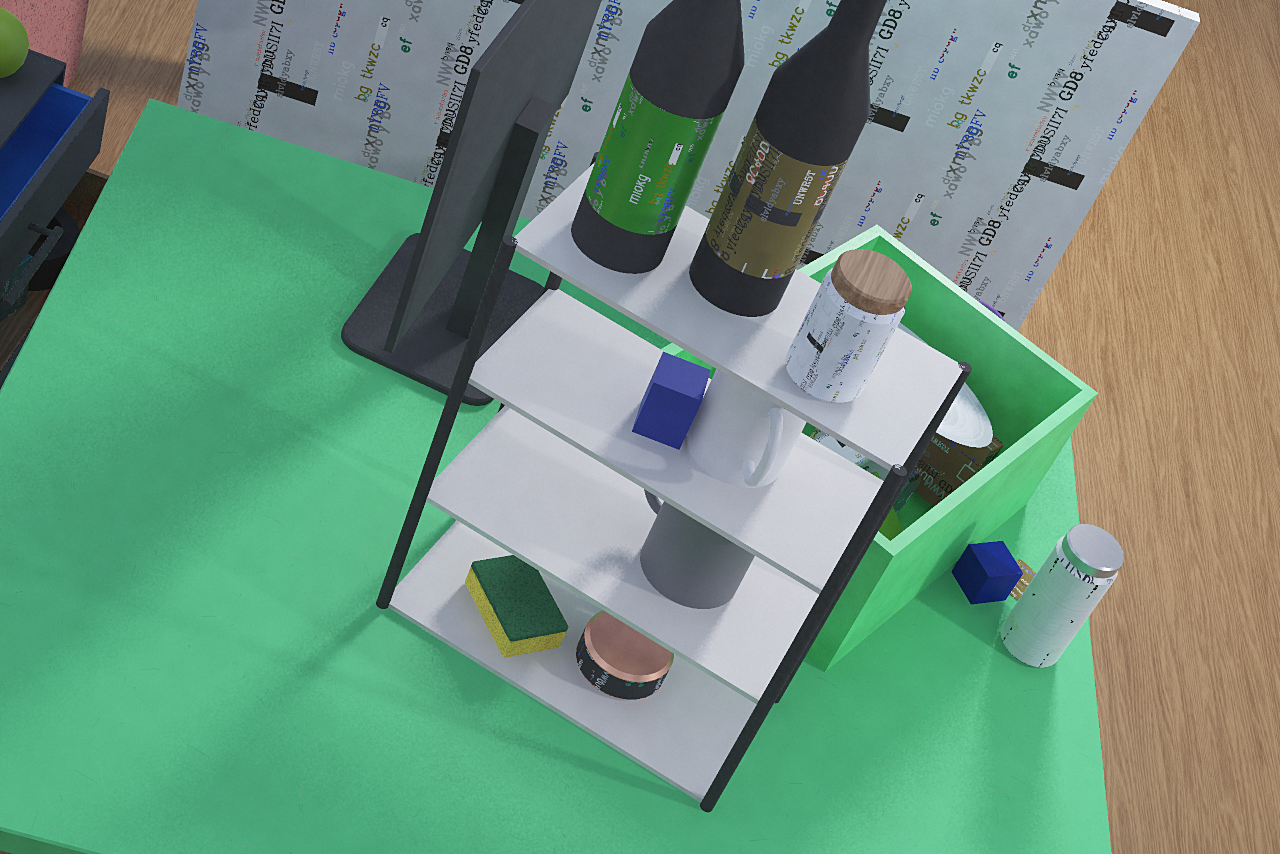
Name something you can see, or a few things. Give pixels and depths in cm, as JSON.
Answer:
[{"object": "cube", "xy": [987, 572], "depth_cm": 204.0}, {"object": "block", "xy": [671, 400], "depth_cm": 161.7}]

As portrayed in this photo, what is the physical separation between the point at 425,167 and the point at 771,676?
3.621 feet

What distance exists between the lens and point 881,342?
1.481 meters

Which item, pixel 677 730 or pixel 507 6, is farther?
pixel 507 6

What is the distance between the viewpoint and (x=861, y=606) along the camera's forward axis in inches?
73.61

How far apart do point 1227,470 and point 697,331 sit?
213.5 cm

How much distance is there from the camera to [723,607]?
174.0 centimetres

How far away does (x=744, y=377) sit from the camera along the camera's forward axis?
4.956 feet

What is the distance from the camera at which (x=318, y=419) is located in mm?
1960

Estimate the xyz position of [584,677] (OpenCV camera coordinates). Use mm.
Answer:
(-50, 226, 1826)

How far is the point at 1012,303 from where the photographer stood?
2.638m

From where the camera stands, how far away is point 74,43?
10.290ft

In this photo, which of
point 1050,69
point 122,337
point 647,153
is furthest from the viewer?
point 1050,69

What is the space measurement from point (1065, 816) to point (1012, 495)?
358mm

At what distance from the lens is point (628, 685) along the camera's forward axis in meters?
1.803

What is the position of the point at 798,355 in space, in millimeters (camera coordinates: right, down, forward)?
(118, -53, 1507)

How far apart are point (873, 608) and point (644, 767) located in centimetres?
28.4

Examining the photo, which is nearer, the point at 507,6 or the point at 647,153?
the point at 647,153
